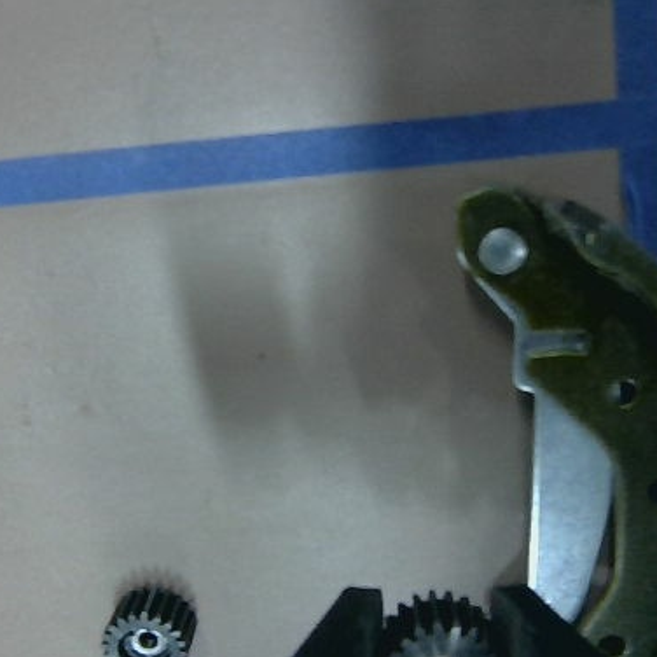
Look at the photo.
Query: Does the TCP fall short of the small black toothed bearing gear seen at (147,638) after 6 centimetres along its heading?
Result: Nope.
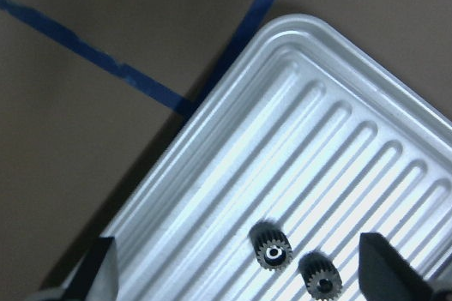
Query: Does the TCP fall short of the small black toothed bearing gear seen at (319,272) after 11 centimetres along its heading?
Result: Nope.
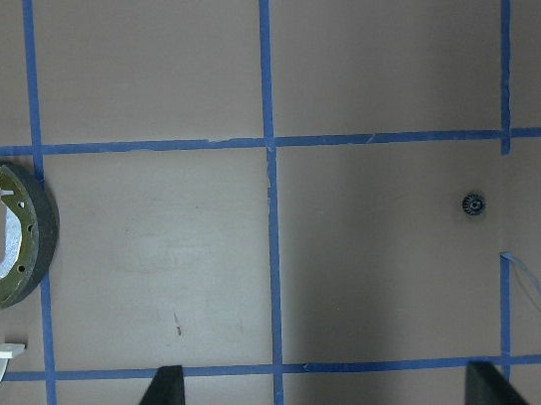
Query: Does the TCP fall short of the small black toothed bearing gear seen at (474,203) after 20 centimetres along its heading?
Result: Yep.
